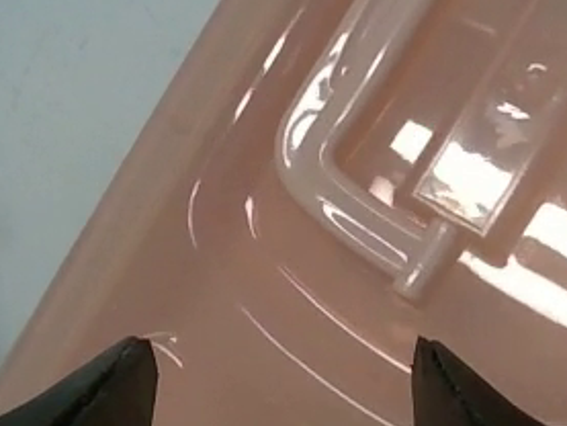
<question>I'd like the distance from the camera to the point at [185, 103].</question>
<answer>47.8 cm</answer>
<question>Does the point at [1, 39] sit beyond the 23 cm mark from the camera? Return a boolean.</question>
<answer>true</answer>
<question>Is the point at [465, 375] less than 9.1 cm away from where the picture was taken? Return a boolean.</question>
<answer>false</answer>
